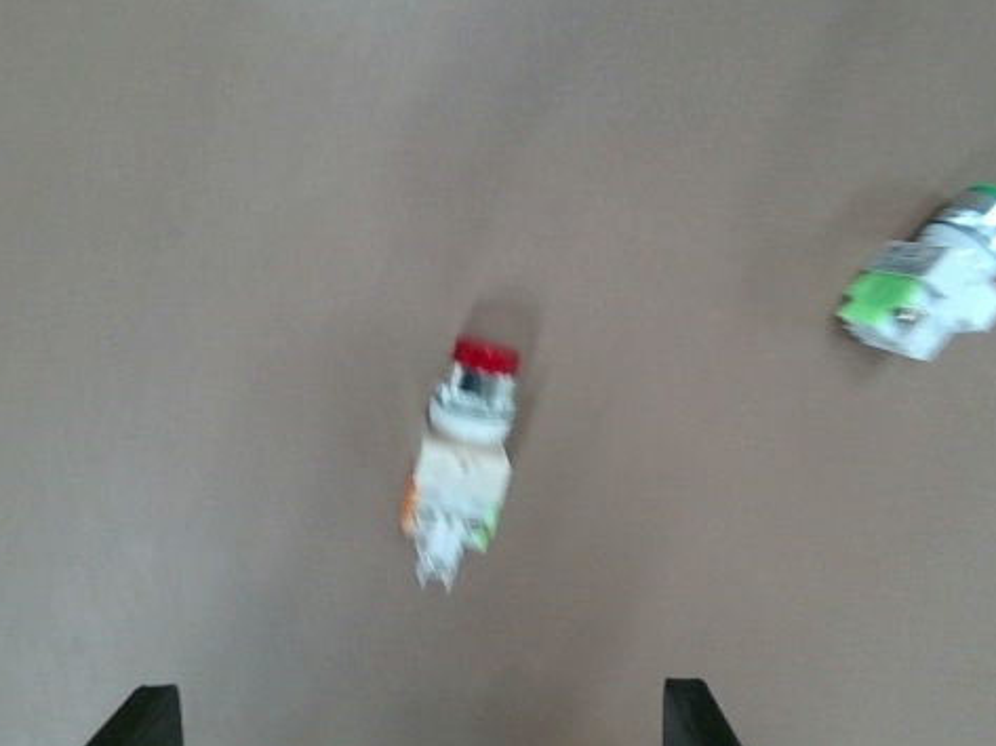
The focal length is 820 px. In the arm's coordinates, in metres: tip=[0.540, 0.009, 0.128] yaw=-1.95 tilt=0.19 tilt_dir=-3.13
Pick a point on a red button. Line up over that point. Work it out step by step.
Red button: pixel (464, 456)
Where the gripper would land: (423, 495)
Gap right in the picture ≈ 0.014 m
Gap up in the picture ≈ 0.012 m
Picture right, in the arm's axes = (cos(yaw), sin(yaw)) = (cos(-1.95), sin(-1.95)) = (-0.370, -0.929)
Picture up, in the arm's axes = (-sin(yaw), cos(yaw)) = (0.929, -0.370)
Move = gap right * picture right + gap up * picture up = 0.014 * (-0.370, -0.929) + 0.012 * (0.929, -0.370) = (0.006, -0.017) m
Target = tip + move = (0.540, 0.009) + (0.006, -0.017) = (0.546, -0.008) m
Length of the move = sqrt(0.006^2 + (-0.017)^2) = 0.018 m
Lined up to begin with (within 0.02 m)? 0.018 < 0.02, so yes
